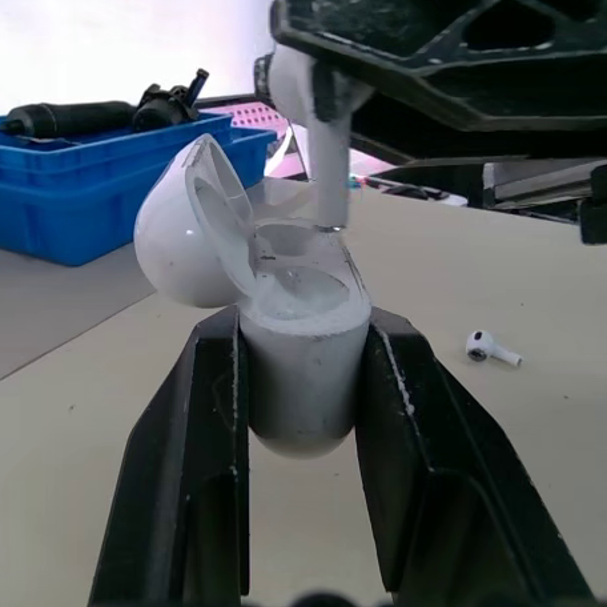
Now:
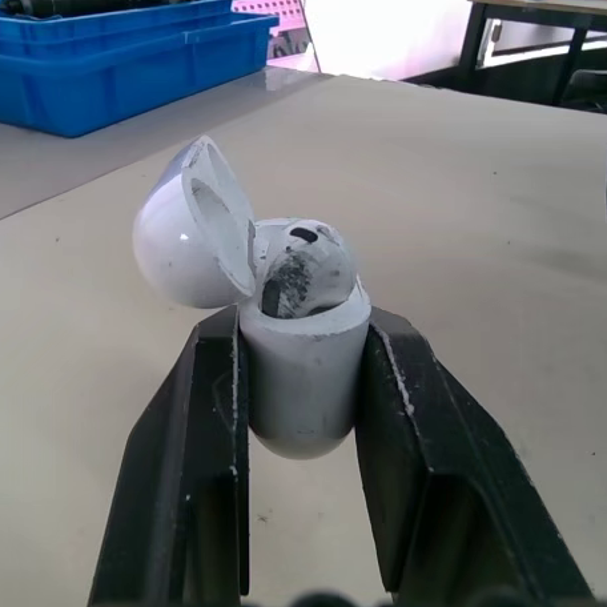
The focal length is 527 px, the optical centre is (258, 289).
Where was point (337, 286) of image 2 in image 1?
moved
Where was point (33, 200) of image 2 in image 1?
[38, 351]
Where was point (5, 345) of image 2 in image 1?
[18, 580]
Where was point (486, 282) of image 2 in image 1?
[558, 456]
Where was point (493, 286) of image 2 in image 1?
[567, 462]
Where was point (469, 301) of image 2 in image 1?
[548, 485]
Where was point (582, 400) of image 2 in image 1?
out of view
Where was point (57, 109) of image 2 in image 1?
[61, 239]
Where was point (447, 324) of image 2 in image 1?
hidden
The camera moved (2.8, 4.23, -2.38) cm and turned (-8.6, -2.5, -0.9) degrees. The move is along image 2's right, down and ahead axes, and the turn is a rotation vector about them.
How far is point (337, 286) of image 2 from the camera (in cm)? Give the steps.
Match in image 1: it moved, so can't triangulate
Estimated depth ~ 7.5 cm
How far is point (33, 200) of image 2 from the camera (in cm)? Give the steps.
Match in image 1: (38, 351)
Lens distortion: small
With the camera's turn undone = (38, 351) rotated by (8.6, 2.5, 0.9) degrees = (65, 268)
Disparity in y = 268 - 200 = 68 px
Pixels from centre = 268 - 289 = -21 px
Depth = (focal length * move down - pixels from centre * move ahead) / disparity = (527 * 4.23 - (-21) * (-2.38)) / 68 = (2229.21 - 49.98) / 68 = 2179.23 / 68 = 32.0 cm
